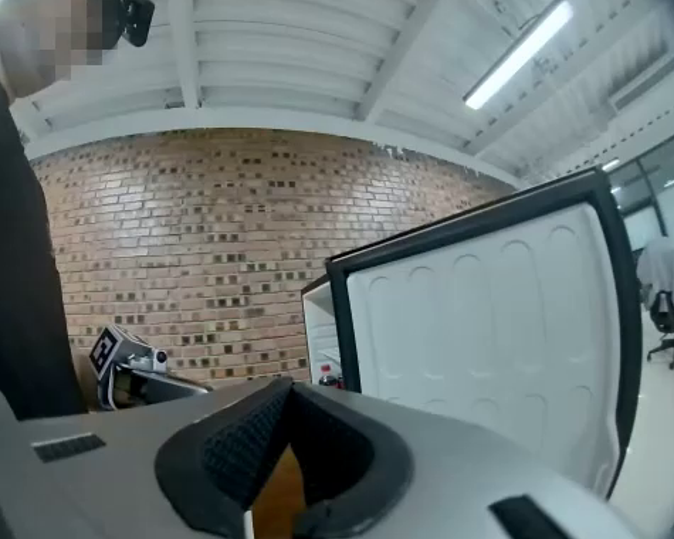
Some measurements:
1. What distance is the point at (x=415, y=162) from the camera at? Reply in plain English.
The z-distance from the camera to the point at (x=415, y=162) is 6.2 feet.
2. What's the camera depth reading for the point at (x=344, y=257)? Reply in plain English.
The point at (x=344, y=257) sits 1.2 feet from the camera.
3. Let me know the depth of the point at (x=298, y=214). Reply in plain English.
From the lens, the point at (x=298, y=214) is about 4.3 feet away.
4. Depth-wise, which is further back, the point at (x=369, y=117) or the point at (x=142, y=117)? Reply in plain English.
Between the point at (x=369, y=117) and the point at (x=142, y=117), the one lying at greater depth is the point at (x=369, y=117).
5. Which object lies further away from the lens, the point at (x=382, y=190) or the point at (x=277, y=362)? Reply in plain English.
As for the point at (x=382, y=190) and the point at (x=277, y=362), the farther away is the point at (x=382, y=190).
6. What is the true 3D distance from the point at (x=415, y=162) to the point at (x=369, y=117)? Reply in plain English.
The vector from the point at (x=415, y=162) to the point at (x=369, y=117) has a length of 1.9 feet.
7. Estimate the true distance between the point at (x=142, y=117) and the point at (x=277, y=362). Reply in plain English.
Measured point to point, the point at (x=142, y=117) and the point at (x=277, y=362) are 6.6 feet apart.
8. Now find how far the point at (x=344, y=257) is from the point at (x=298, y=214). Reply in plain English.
Taking depth into account, the point at (x=298, y=214) and the point at (x=344, y=257) are 3.4 feet apart.
